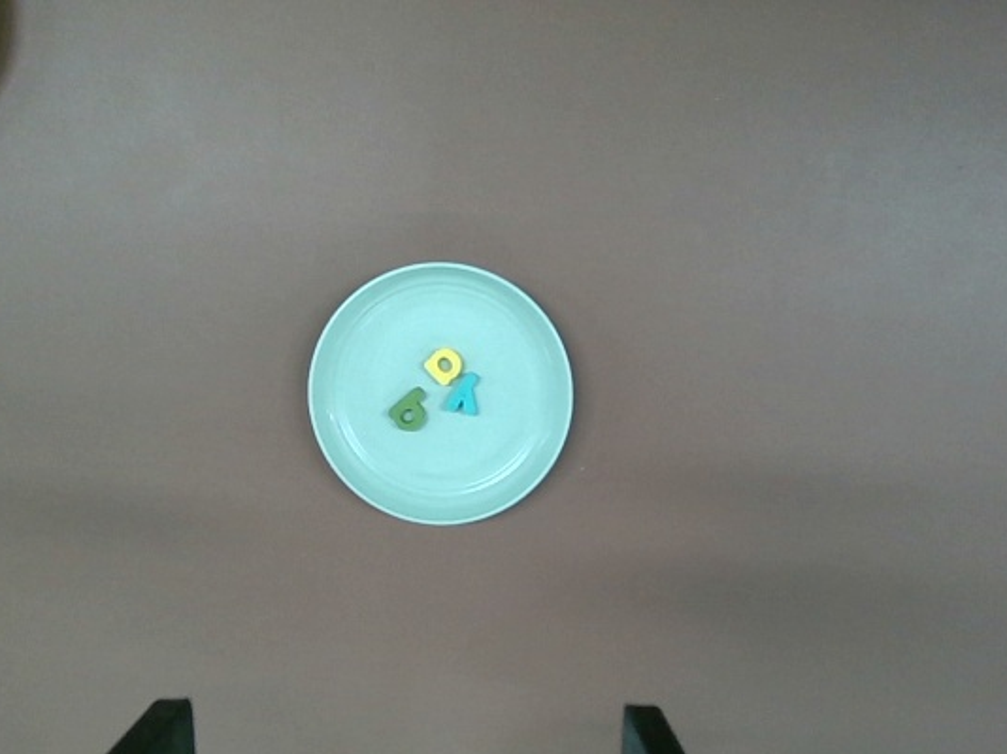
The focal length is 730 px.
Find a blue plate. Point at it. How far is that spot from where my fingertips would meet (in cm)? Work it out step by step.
Where the fingertips would meet: at (415, 721), depth ≈ 16.4 cm
Blue plate: at (481, 443), depth ≈ 57.6 cm
Forward = object depth - fingertip depth = 57.6 - 16.4 = 41.2 cm
Right of the fingertips ≈ 2.5 cm
Down from the fingertips ≈ -6.9 cm
Distance = √(forward² + right² + down²) = √(41.2² + 2.5² + (-6.9)²) = 41.8 cm
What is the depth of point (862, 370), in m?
0.552
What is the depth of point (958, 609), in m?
0.593
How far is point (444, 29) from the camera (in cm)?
51.0
